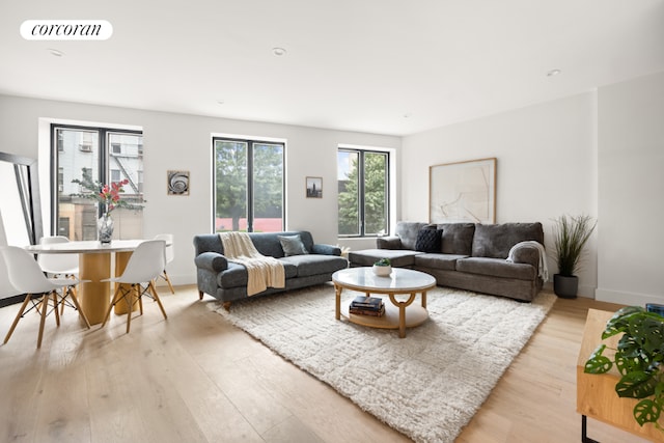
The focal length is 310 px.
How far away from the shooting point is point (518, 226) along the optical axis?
4.39m

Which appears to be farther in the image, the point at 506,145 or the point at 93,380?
the point at 506,145

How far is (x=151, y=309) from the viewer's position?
3.54m

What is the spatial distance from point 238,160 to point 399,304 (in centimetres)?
395

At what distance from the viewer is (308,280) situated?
415cm

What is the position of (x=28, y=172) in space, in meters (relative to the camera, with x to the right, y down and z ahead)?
(-3.93, -0.63, 4.00)

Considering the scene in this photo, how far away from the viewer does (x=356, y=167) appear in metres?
6.48

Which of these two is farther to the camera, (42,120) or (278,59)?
(42,120)

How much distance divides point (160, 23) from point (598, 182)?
5061 millimetres

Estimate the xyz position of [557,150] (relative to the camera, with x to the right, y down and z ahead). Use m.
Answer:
(3.17, -0.99, 4.34)

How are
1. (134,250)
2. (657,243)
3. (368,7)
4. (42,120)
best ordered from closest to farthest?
1. (368,7)
2. (134,250)
3. (657,243)
4. (42,120)

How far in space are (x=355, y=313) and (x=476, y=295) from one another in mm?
1994

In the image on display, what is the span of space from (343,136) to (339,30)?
339cm

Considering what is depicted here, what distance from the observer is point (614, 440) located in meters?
1.51

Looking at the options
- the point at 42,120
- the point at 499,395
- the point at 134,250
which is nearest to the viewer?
the point at 499,395

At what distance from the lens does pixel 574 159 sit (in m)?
4.20

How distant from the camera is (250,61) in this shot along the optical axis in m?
3.12

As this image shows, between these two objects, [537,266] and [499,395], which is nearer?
[499,395]

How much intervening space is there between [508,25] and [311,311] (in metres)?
3.20

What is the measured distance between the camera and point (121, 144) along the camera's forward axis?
188 inches

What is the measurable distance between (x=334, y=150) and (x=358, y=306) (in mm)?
3608

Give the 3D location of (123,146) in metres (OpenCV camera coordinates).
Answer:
(-3.21, -1.15, 4.78)

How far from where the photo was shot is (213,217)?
5.18 m
